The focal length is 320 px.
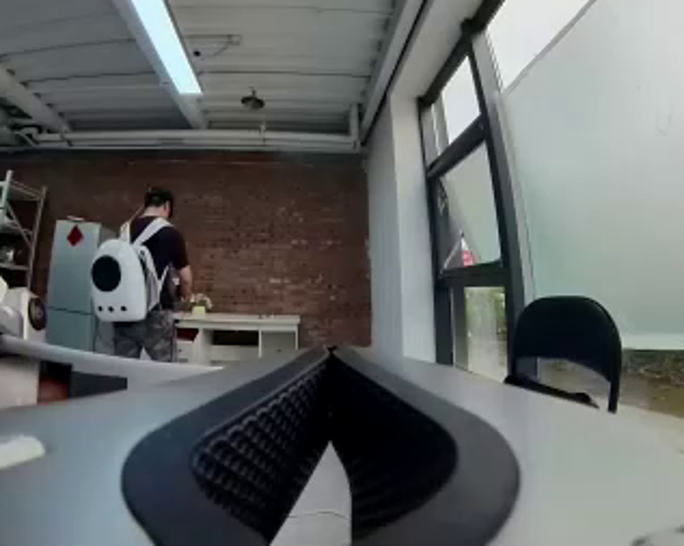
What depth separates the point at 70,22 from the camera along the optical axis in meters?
1.494

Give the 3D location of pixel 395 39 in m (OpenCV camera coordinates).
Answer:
(0.371, -1.520, 1.780)

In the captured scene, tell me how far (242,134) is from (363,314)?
2.138m

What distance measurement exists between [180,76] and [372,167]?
1.941 m

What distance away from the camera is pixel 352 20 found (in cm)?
178.7

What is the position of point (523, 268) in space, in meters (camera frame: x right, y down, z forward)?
(0.825, 0.006, 1.401)

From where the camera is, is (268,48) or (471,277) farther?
(268,48)

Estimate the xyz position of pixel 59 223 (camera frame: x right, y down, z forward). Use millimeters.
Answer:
(-2599, -325, 2430)

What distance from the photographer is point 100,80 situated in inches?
87.91

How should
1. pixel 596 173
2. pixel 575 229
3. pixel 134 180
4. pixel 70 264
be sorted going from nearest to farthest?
pixel 596 173, pixel 575 229, pixel 70 264, pixel 134 180

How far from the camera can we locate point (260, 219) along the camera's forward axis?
3.252 m

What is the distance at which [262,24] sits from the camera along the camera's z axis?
179.3 centimetres

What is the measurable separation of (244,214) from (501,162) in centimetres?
254.2

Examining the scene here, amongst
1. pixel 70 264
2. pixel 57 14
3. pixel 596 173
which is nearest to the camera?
pixel 596 173

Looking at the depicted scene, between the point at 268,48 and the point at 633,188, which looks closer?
the point at 633,188

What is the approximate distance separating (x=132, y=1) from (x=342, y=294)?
115.01 inches

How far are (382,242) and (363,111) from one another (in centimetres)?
132.0

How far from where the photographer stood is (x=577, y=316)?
0.775 m

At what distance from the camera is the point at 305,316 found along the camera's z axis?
328.0 cm

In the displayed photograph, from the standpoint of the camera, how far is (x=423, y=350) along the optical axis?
2303 millimetres

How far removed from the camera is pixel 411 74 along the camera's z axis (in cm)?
203.1

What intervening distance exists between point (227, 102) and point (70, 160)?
2110 mm
